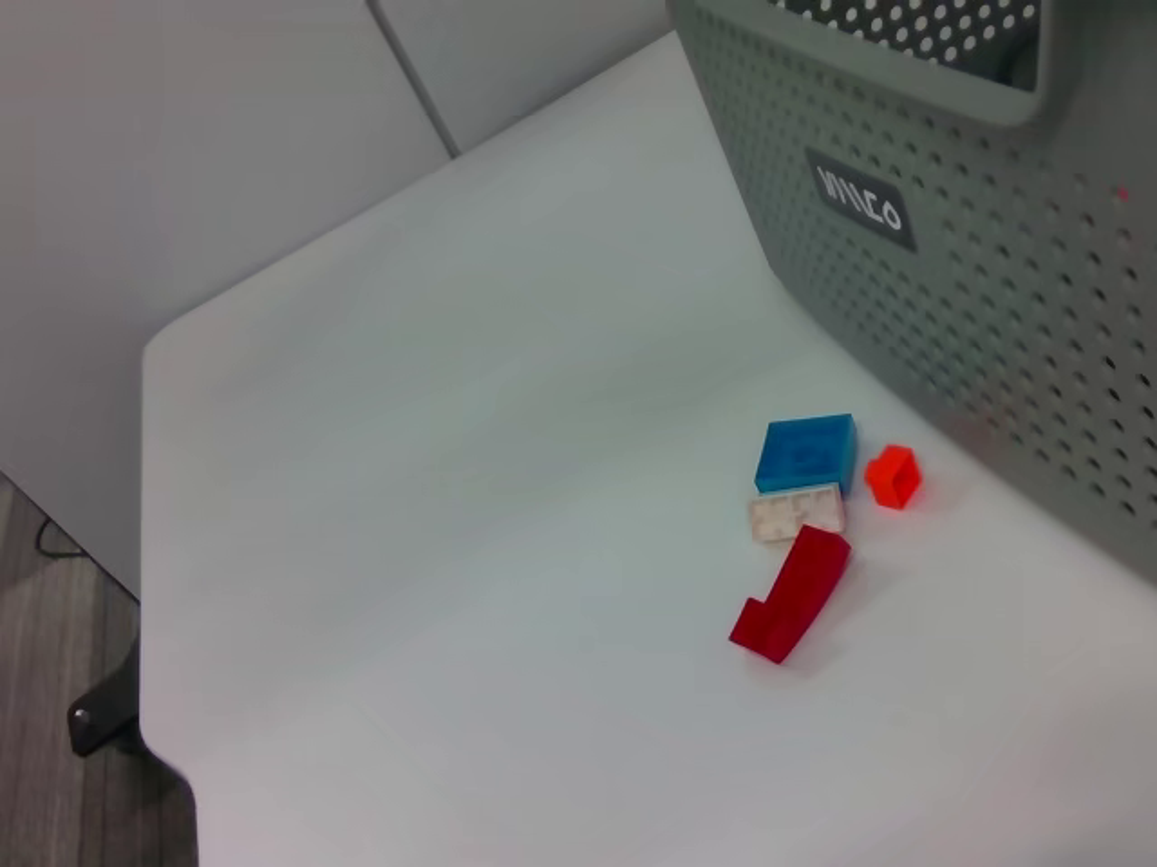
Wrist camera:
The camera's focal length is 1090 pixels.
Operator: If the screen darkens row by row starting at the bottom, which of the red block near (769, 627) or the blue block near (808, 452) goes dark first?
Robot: The red block
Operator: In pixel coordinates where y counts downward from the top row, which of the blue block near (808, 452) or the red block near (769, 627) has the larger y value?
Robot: The red block
